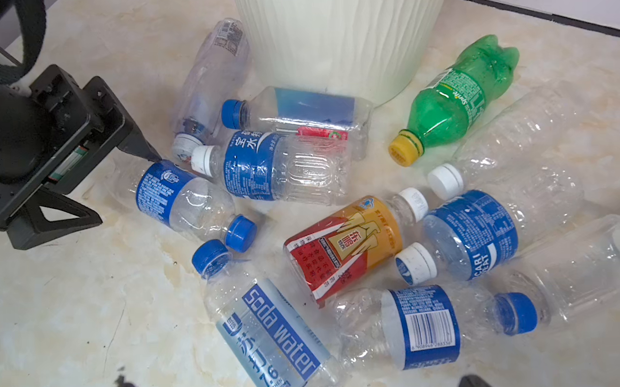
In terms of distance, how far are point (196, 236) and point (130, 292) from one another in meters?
0.093

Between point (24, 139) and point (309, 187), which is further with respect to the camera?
point (309, 187)

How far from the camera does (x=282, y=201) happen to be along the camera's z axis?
351 mm

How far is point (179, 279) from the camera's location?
1.050ft

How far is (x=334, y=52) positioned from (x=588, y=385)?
34.2 cm

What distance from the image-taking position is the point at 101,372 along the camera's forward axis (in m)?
0.285

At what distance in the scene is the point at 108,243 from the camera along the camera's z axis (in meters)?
0.340

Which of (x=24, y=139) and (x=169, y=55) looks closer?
(x=24, y=139)

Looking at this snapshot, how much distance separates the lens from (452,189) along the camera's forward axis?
318mm

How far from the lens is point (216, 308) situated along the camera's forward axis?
25.3 cm

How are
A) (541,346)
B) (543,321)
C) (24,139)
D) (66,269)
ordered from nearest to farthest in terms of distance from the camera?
1. (24,139)
2. (543,321)
3. (541,346)
4. (66,269)

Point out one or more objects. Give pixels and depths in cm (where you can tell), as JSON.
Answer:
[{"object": "small clear plastic bottles", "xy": [279, 166]}, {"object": "round cream-white ribbed bin", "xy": [339, 10], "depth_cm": 27.6}]

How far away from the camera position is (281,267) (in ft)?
1.051

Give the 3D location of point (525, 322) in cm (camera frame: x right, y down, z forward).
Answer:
(16.8, 9.5, 25.6)

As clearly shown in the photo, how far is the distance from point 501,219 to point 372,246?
0.339 ft

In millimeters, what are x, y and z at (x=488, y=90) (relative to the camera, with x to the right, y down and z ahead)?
(179, -96, 340)

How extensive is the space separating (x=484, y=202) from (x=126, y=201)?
36.1cm

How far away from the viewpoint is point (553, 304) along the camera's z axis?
0.801 ft
